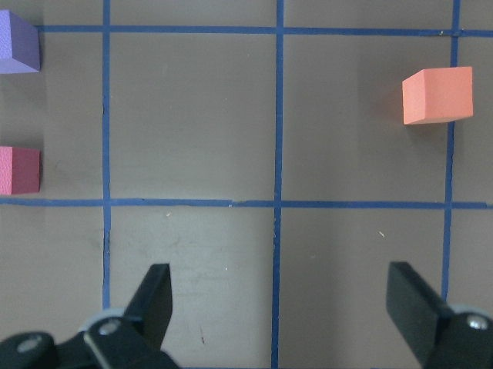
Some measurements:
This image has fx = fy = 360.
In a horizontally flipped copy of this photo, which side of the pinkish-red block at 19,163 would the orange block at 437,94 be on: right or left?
left

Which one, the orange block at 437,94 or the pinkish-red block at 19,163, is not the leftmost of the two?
the orange block

